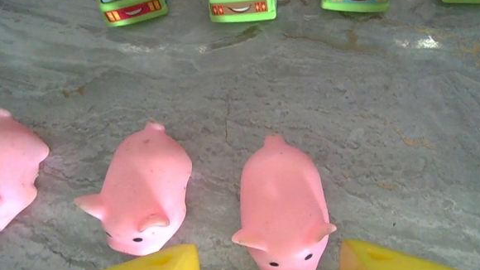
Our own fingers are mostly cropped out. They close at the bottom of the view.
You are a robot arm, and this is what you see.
Question: Left or right: where is the edge pig located at (x=16, y=161) relative to the jaws?
Answer: left

Question: Along the tool's pointing axis, how far past the tip is the edge pig located at (x=16, y=161) in mm? Leave out the unit.
Answer: 42

